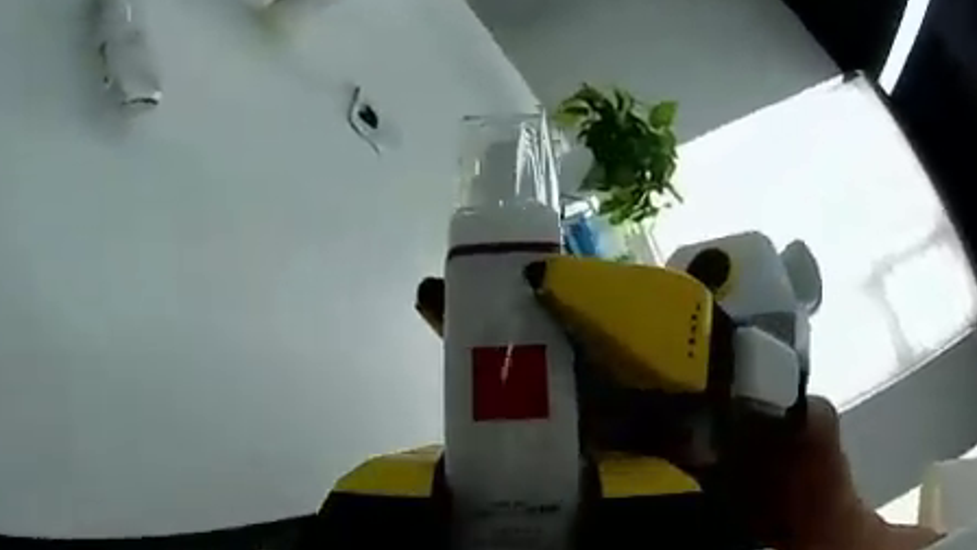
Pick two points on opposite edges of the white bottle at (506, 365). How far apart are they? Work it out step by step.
Real size ≈ 2.6 cm
Opposite edges: (445, 365), (572, 365)
Size in pixels = 572 − 445 = 127 px
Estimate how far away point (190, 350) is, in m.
0.16
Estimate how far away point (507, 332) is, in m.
0.09
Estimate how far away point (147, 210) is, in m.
0.16
